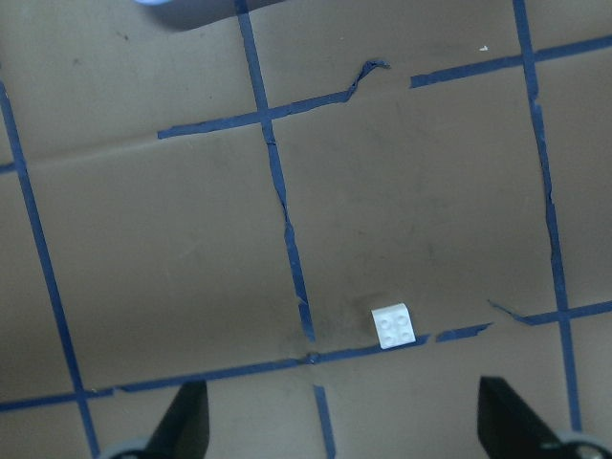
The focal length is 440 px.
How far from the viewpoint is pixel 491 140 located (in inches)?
15.96

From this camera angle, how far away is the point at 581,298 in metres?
0.418

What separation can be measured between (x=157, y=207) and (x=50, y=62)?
0.167 m

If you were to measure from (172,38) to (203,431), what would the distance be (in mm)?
369

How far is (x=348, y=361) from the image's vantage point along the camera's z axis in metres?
0.434

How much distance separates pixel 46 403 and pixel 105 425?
0.065 metres

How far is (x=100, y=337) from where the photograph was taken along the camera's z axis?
1.445 ft

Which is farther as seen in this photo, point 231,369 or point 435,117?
point 231,369

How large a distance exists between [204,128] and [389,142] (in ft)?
0.565

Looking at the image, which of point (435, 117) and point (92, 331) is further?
point (92, 331)

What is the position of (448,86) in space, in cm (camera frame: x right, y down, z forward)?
(12.7, -12.9, 40.2)

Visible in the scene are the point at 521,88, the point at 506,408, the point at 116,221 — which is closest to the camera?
the point at 506,408

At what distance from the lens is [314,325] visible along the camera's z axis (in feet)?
1.414

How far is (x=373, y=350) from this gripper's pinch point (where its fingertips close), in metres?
0.283

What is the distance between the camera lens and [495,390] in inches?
5.27

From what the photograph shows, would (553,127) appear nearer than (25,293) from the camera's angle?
Yes

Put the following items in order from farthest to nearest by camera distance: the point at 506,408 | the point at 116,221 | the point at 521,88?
the point at 116,221 > the point at 521,88 > the point at 506,408

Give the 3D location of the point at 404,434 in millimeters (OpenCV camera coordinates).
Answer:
(96, 203, 440)

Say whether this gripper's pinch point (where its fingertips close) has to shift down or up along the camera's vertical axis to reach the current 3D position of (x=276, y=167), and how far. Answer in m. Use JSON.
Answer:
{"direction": "up", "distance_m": 0.115}

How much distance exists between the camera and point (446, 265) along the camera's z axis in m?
0.420

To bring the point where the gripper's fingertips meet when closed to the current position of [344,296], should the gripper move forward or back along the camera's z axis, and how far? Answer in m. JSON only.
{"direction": "forward", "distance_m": 0.267}

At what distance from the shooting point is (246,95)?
1.343 ft

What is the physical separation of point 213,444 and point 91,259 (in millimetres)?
221

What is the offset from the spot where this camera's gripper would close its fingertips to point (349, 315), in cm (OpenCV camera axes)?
(2.8, 2.5, 26.8)

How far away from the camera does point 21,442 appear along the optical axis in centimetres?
45.6

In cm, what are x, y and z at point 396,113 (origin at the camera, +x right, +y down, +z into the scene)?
(8.1, -10.6, 40.6)

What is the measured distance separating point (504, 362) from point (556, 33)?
306 mm
